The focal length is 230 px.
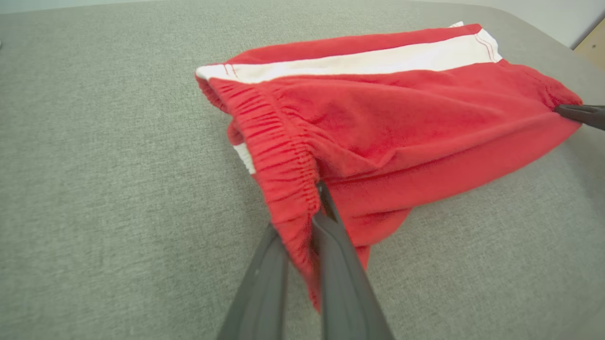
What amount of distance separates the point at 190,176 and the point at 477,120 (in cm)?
19.4

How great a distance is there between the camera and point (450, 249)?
13.4cm

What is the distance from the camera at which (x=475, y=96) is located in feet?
0.58

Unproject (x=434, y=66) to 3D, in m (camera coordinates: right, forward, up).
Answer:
(0.118, 0.203, 0.086)

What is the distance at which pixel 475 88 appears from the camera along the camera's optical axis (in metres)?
0.19

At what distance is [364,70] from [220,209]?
142mm

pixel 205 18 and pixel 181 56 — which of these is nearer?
pixel 181 56

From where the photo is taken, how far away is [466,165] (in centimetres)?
15.5

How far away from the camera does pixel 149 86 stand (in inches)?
6.37

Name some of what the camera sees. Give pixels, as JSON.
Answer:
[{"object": "elastic waistband", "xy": [278, 156]}]

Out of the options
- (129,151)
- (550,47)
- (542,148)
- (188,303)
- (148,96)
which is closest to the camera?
(188,303)

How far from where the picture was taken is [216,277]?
0.11 meters

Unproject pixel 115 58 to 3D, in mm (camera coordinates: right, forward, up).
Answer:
(-146, 178, 82)

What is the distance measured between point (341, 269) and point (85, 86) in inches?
8.03

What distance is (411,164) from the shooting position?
0.14 m

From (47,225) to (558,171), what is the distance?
1.140 feet

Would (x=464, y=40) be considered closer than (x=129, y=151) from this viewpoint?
No

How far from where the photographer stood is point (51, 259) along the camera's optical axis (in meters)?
0.10
